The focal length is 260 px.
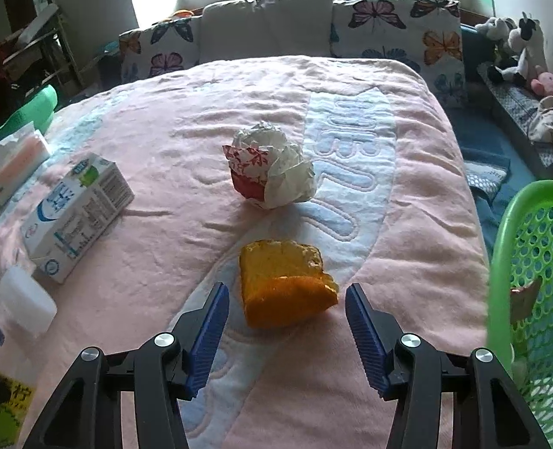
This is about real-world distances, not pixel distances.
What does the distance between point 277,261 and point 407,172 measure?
0.419 feet

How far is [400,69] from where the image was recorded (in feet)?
1.060

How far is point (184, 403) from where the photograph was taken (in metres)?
0.108

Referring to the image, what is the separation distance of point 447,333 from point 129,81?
5.064 feet

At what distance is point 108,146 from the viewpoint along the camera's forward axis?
299 mm

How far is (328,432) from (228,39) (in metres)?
1.221

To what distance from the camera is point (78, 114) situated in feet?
1.592

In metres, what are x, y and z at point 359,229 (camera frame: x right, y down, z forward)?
(0.052, 0.003, 0.161)

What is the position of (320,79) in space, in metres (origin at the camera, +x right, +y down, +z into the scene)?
(0.060, -0.202, 0.323)

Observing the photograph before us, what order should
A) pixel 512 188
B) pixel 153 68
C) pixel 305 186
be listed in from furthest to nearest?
pixel 153 68
pixel 512 188
pixel 305 186

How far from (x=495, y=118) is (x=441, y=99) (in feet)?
0.890

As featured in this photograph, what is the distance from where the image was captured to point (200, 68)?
45.1 cm

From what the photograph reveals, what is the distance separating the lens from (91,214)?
0.176m

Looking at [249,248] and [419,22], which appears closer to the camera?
[249,248]

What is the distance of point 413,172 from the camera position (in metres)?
0.183

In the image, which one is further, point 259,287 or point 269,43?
point 269,43

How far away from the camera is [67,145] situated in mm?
366

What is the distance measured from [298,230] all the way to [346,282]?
0.047 m

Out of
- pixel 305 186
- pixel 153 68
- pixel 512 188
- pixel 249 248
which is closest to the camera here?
pixel 249 248

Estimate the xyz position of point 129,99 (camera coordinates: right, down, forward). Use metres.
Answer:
(-0.294, -0.247, 0.422)

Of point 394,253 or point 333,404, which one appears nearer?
point 333,404

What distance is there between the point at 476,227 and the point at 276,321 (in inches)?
5.88

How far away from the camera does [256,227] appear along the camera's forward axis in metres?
0.174
